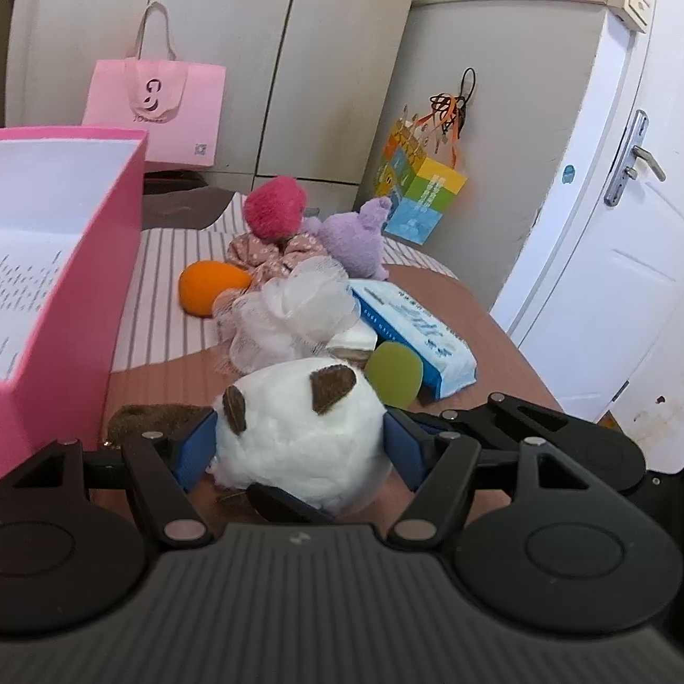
Prompt: Who's farther from the camera here, the orange ball or the purple plush?
Response: That's the purple plush.

Prompt: Give me the width of the red pompom, please. Give it in cm.
Response: About 5.6 cm.

Prompt: Which object has the greater depth, the green sponge or the white door?
Response: The white door is farther.

Prompt: What is the direct line distance between the blue-and-white wipes pack at (420, 337) and the red pompom at (275, 208) in cm?
Response: Just about 15.1 cm.

Prompt: Using depth, how far is the green sponge at (393, 374) from the open pink box at (30, 295) in cm?
Response: Looks like 27.4 cm.

